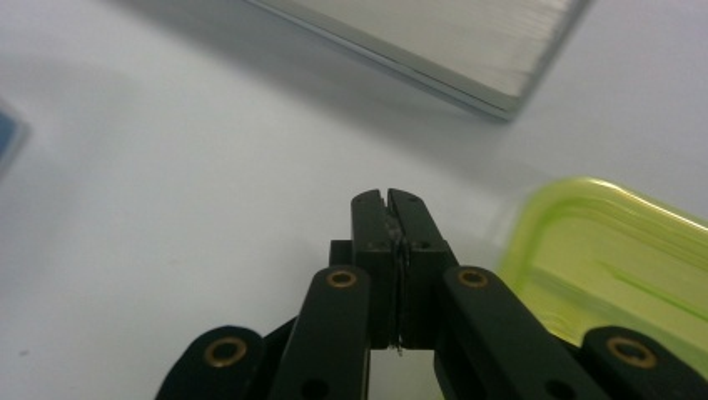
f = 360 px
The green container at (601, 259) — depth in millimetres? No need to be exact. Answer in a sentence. From the viewpoint of this photo, the green container at (601, 259) is 148 millimetres away.
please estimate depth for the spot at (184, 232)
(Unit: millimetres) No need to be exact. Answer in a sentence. The distance from the camera to the spot at (184, 232) is 155 millimetres.
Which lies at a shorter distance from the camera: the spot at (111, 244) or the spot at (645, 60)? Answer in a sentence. Between the spot at (645, 60) and the spot at (111, 244), the nearer to the camera turns out to be the spot at (111, 244).
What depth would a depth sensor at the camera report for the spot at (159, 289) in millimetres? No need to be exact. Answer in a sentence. From the look of it, the spot at (159, 289) is 145 millimetres from the camera.
